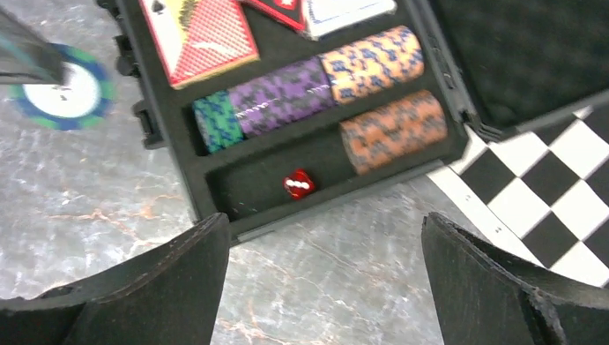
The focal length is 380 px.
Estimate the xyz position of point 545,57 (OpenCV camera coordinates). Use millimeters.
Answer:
(165, -78, 249)

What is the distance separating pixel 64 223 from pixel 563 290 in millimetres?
390

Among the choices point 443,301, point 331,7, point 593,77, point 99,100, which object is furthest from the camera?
point 331,7

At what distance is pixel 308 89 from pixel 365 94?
0.145 feet

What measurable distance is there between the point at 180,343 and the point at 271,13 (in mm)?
231

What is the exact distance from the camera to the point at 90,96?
0.623ft

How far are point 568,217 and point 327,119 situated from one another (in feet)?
0.725

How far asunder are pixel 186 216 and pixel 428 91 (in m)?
0.229

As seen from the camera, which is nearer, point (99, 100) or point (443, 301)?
point (443, 301)

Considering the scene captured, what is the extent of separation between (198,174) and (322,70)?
11.4cm

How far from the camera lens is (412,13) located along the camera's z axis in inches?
11.08

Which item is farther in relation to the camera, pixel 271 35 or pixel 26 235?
pixel 26 235

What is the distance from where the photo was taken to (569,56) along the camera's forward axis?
23.9 centimetres

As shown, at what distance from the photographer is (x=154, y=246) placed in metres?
0.344

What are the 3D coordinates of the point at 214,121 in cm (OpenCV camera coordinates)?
(-6.1, -3.5, 26.5)

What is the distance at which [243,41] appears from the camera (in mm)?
277

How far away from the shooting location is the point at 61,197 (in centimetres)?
35.8

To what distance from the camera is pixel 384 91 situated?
276 mm

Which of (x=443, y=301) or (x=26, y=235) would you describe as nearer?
(x=443, y=301)

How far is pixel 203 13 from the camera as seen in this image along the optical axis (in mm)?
281

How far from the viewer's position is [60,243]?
1.161 feet

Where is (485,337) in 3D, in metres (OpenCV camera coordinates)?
(0.043, 0.039, 0.086)

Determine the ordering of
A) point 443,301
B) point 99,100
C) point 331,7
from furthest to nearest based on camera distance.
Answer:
point 331,7
point 99,100
point 443,301
